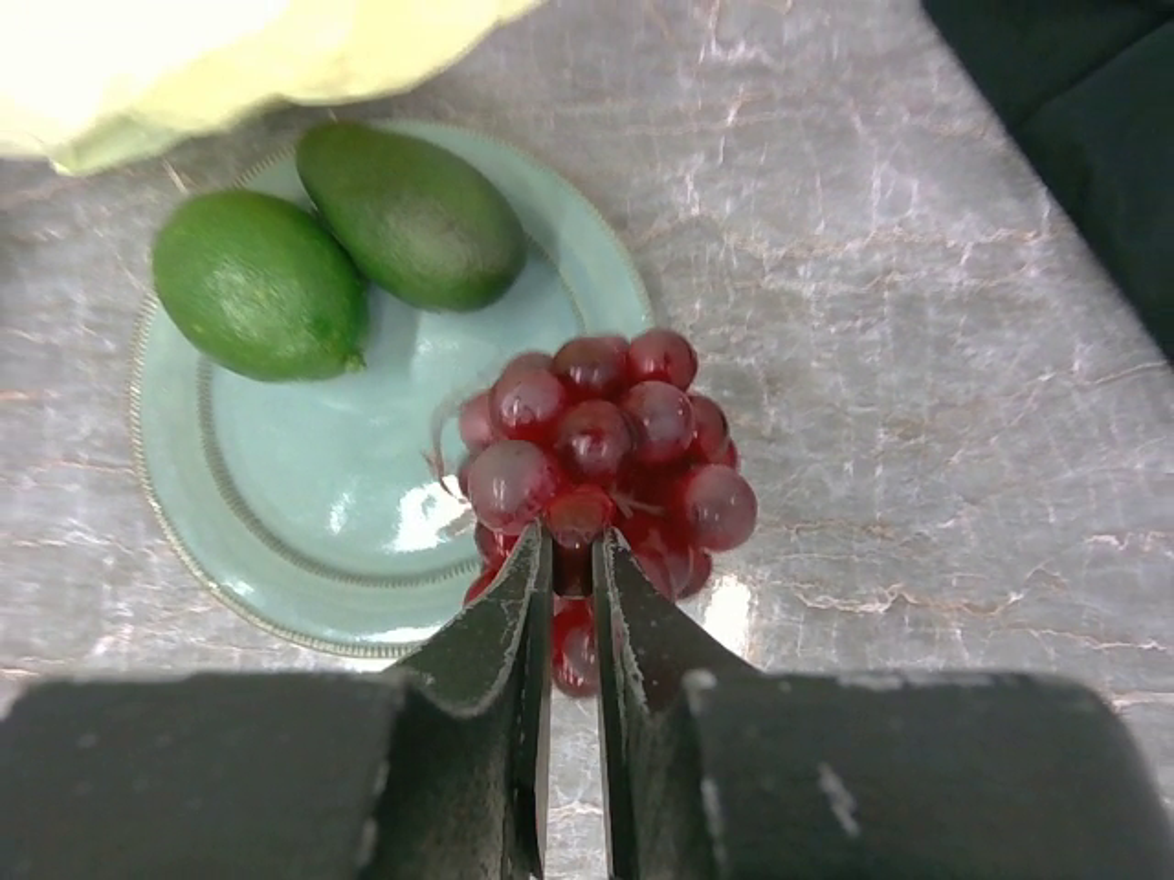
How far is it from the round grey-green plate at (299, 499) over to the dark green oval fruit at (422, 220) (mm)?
129 millimeters
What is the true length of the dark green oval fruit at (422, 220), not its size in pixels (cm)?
9.4 centimeters
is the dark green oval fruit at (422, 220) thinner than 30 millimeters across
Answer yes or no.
No
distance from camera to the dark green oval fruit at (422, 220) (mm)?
251 millimeters
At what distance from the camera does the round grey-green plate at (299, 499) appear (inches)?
11.8 inches
